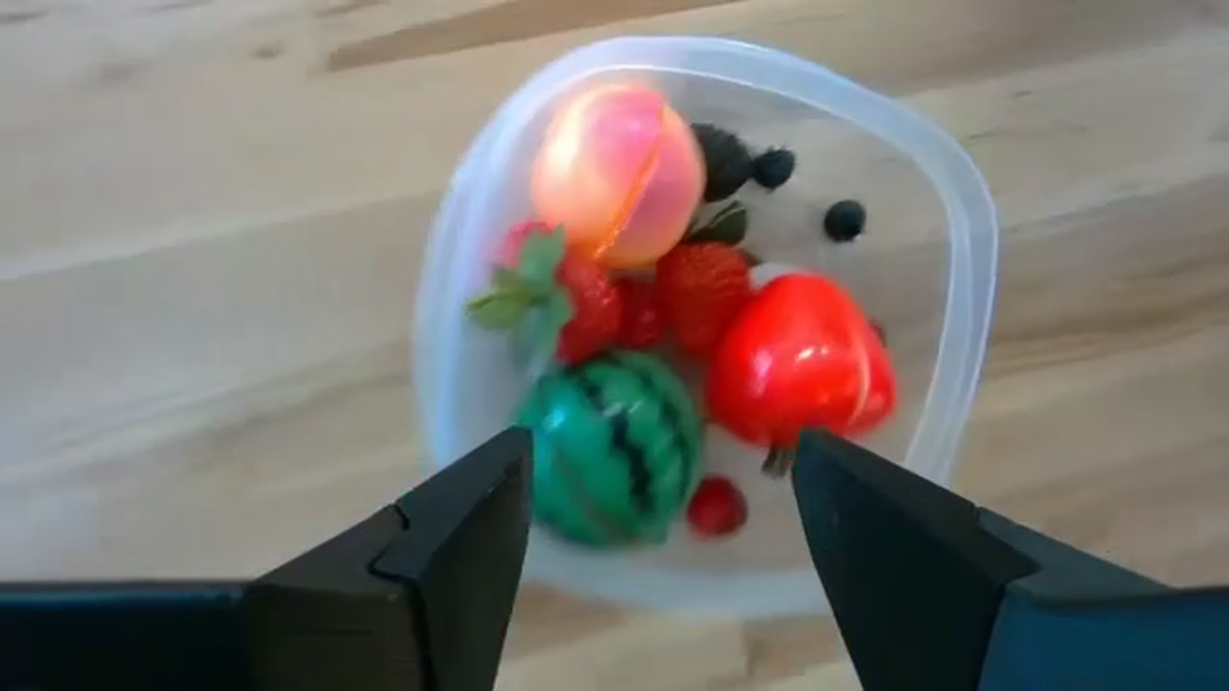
If someone at the camera is told to take the rightmost of the two, which do they pick, the peach-coloured ball at [615, 171] or the tupperware?
[a] the peach-coloured ball
[b] the tupperware
[b]

Would the right arm have the shorter reach to the tupperware, if arms stood at the photo's left and right edges?
[a] yes
[b] no
[a]

Trimming the picture strip by strip from its bottom, does the tupperware survive longer than the striped green ball at [613, 442]?
[a] yes
[b] no
[a]

